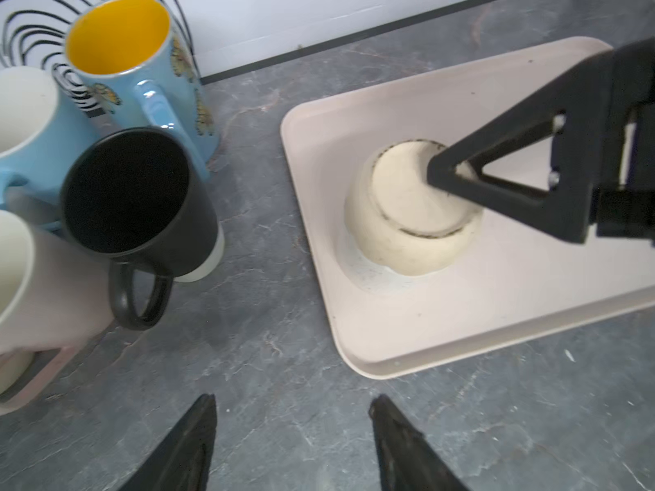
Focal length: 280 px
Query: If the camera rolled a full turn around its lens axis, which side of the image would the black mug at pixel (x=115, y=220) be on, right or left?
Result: left
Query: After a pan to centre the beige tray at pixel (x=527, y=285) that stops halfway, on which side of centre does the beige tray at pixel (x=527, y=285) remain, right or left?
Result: right
